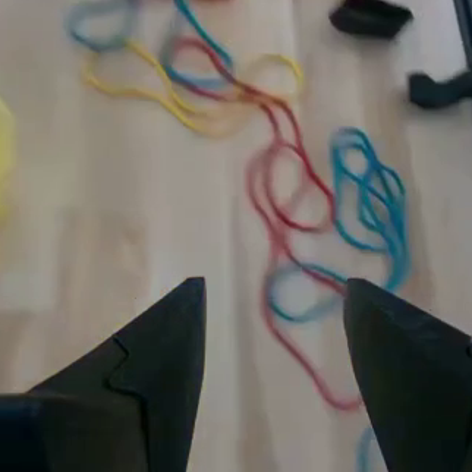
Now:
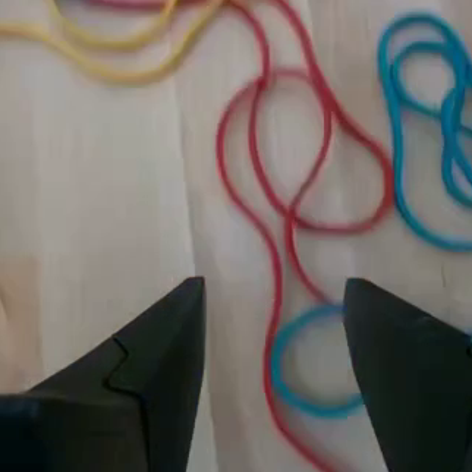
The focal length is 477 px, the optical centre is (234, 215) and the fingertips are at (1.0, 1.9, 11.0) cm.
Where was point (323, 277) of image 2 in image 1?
[296, 250]
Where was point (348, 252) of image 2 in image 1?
[309, 240]
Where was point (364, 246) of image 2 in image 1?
[317, 239]
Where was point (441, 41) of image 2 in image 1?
[363, 144]
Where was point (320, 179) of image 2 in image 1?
[298, 202]
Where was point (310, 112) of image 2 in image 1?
[295, 167]
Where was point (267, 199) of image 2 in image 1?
[271, 207]
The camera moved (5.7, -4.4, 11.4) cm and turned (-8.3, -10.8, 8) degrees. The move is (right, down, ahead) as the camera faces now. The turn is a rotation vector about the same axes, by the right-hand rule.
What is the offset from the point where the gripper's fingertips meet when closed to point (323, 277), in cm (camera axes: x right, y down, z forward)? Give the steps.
In image 1: (296, 250)
Lens distortion: small
Corrected for the turn = (296, 250) rotated by (8.3, 10.8, -8) degrees = (390, 165)
Parallax in y = 165 - 277 = -112 px
Pixels from centre = 165 - 215 = -50 px
Depth = (focal length · move down - pixels from centre · move ahead) / parallax = (477 · (-4.4) - (-50) · 11.4) / (-112) = (-2098.8 - (-570)) / (-112) = -1528.8 / (-112) = 13.7 cm
Right of the camera = (x - centre x) · depth / focal length = (323 - 234) · 13.7 / 477 = 2.6 cm
Down from the camera = (y - centre y) · depth / focal length = (277 - 215) · 13.7 / 477 = 1.8 cm
From the fingertips = (right, down, depth) - fingertips = (2.6, 1.8, 13.7) - (1.0, 1.9, 11.0) = (1.6, -0.1, 2.7) cm
Would closing now pinch that exact spot? no
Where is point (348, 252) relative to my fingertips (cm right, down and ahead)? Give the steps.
In image 1: (309, 240)
Lens distortion: small
Corrected for the turn = (309, 240) rotated by (8.3, 10.8, -8) degrees = (404, 152)
Parallax in y = 152 - 252 = -100 px
Pixels from centre = 152 - 215 = -63 px
Depth = (focal length · move down - pixels from centre · move ahead) / parallax = (477 · (-4.4) - (-63) · 11.4) / (-100) = (-2098.8 - (-718.2)) / (-100) = -1380.6 / (-100) = 13.8 cm
Right of the camera = (x - centre x) · depth / focal length = (348 - 234) · 13.8 / 477 = 3.3 cm
Down from the camera = (y - centre y) · depth / focal length = (252 - 215) · 13.8 / 477 = 1.1 cm
From the fingertips = (right, down, depth) - fingertips = (3.3, 1.1, 13.8) - (1.0, 1.9, 11.0) = (2.3, -0.8, 2.8) cm
Would closing now pinch that exact spot? no
